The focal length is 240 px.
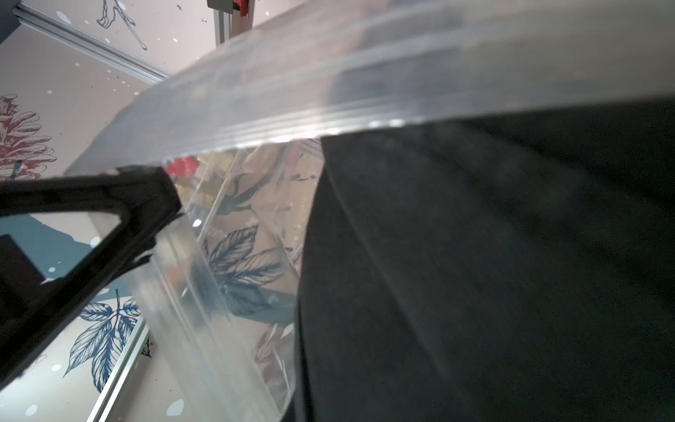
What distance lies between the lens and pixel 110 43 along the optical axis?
66.9cm

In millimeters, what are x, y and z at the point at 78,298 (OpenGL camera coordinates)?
(-88, -28, -80)

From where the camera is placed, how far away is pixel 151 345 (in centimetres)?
56.9

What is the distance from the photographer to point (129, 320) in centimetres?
56.5

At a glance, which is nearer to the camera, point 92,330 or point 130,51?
point 92,330

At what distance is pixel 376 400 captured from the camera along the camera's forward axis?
2.45 inches

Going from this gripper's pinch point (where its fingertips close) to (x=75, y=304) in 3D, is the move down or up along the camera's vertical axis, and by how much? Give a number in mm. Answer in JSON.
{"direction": "up", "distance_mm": 20}

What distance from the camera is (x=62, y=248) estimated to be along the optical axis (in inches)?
21.65

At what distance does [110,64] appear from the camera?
2.246 feet

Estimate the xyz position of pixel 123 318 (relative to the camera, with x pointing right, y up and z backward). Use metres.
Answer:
(-0.511, -0.244, -0.563)

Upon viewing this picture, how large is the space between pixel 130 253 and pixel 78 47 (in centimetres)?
97.3

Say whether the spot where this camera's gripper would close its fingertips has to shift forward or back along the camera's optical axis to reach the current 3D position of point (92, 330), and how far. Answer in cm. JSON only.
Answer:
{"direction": "forward", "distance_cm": 44.4}

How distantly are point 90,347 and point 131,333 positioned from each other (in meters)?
0.074

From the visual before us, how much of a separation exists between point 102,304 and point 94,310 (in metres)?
0.017

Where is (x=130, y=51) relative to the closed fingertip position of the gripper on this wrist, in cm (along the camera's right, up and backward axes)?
(-59.6, 47.1, -58.2)

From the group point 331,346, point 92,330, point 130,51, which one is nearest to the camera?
point 331,346

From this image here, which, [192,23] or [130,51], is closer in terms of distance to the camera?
[192,23]

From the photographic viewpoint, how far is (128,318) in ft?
1.855

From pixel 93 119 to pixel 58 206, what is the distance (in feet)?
2.742

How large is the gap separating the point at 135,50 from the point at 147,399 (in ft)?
2.783

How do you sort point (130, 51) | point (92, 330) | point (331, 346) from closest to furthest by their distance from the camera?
point (331, 346) < point (92, 330) < point (130, 51)

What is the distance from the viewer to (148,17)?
1.929ft

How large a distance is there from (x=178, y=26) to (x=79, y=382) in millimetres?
796

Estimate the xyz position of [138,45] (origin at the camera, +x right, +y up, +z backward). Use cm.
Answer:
(-55.6, 42.2, -65.6)

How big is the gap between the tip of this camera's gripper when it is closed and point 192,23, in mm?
764

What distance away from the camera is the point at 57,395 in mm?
497
